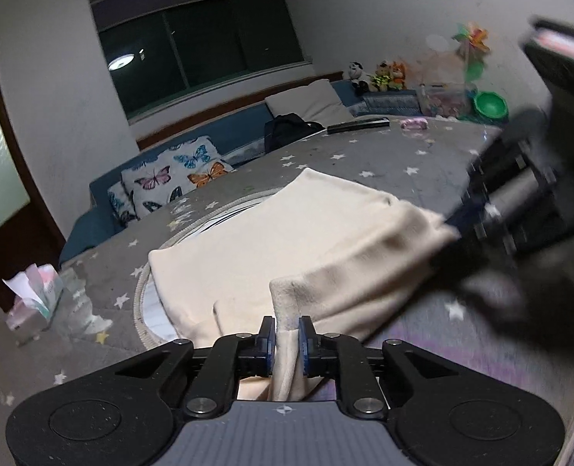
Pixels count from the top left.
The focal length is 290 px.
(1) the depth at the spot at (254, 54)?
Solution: 256.2 cm.
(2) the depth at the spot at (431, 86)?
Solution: 169.2 cm.
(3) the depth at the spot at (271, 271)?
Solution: 27.6 cm.
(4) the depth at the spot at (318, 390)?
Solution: 15.7 cm.
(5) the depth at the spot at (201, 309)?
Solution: 25.7 cm.
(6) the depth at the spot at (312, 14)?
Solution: 233.8 cm.
